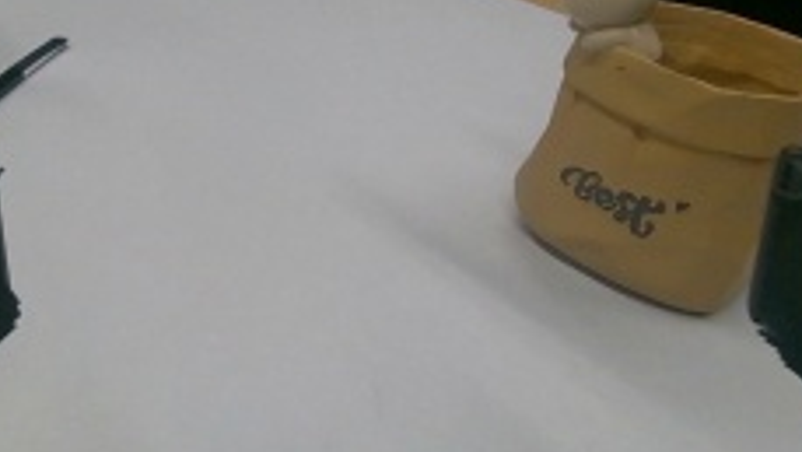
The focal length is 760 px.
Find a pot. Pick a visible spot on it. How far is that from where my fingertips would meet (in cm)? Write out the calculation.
Where the fingertips would meet: at (367, 166), depth: about 11.2 cm
Pot: at (670, 155), depth: about 21.8 cm
Forward = object depth - fingertip depth = 21.8 - 11.2 = 10.6 cm
Right of the fingertips: about 9.6 cm
Down from the fingertips: about 0.3 cm
Straight-line distance = sqrt(forward^2 + right^2 + down^2) = sqrt(10.6^2 + 9.6^2 + 0.3^2) = 14.3 cm
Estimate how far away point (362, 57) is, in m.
0.413
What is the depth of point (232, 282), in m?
0.242
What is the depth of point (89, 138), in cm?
31.4
